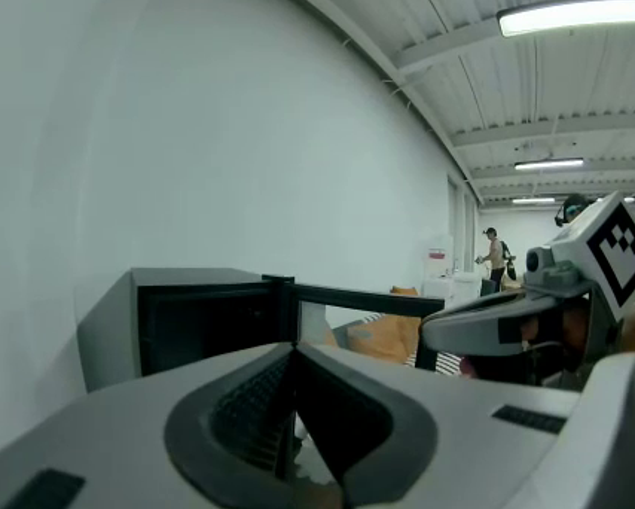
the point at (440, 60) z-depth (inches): 54.8
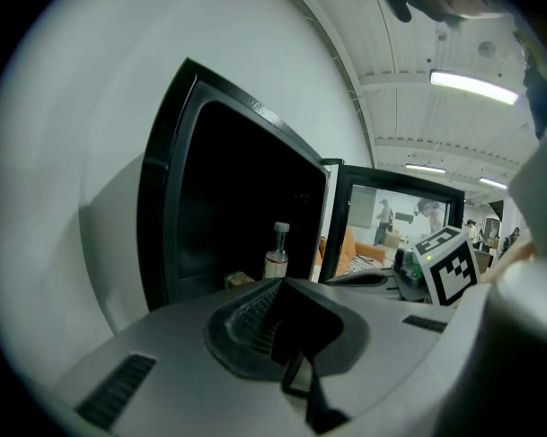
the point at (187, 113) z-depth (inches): 3.5
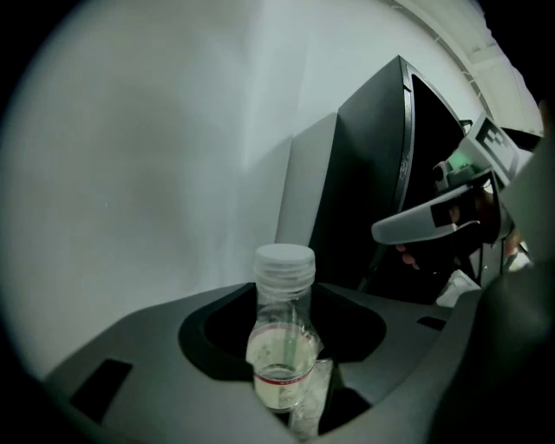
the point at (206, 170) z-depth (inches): 8.6
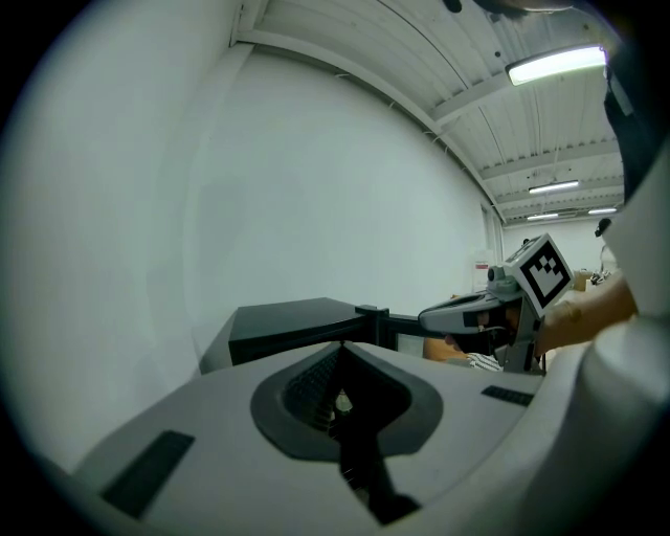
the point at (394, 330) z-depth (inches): 14.8
